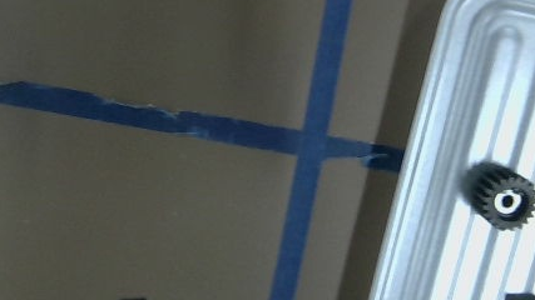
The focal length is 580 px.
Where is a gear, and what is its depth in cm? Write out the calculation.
Pixel: (500, 194)
Edge pixels: (484, 216), (514, 172)
Apparent size = sqrt((514 - 484)**2 + (216 - 172)**2) = 53 px
Actual size ~ 2.0 cm
Depth = focal length * actual size / apparent size = 580 * 2.0 / 53 = 21.9 cm
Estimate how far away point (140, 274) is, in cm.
22.7
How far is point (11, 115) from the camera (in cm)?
21.7
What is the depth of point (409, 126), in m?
0.223
